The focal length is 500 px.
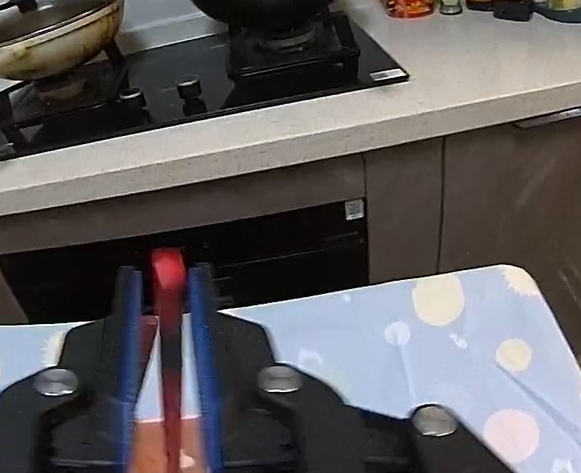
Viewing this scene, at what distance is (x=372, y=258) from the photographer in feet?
2.602

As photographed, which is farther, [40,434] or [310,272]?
[310,272]

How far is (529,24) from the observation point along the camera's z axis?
33.47 inches

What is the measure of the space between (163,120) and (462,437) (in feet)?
2.348

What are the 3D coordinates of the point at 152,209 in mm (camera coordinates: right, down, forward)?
(-190, -37, 683)

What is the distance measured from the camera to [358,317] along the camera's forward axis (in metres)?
0.455

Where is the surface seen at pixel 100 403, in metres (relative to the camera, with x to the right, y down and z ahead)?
(-0.030, 0.029, 0.077)

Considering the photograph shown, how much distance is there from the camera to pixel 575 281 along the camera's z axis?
0.927m

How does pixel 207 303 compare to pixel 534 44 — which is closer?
pixel 207 303

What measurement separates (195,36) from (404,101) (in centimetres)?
60.3

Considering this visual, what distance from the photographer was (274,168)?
2.197 feet

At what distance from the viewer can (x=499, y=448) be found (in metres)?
0.342

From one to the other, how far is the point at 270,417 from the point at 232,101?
27.82 inches

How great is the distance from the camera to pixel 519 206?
773 millimetres

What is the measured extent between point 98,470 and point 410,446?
0.156 feet

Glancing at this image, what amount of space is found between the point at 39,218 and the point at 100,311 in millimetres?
208

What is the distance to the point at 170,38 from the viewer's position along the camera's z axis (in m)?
1.063

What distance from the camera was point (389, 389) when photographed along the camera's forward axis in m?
0.400

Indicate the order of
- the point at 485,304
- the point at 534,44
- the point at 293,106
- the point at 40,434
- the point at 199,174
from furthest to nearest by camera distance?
the point at 534,44
the point at 293,106
the point at 199,174
the point at 485,304
the point at 40,434

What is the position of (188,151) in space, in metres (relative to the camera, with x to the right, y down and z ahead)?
(-0.131, -0.109, 0.640)

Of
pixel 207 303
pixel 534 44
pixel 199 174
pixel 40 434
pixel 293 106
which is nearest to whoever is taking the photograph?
pixel 40 434

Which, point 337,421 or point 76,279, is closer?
point 337,421

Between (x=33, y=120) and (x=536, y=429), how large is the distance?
86.1 cm
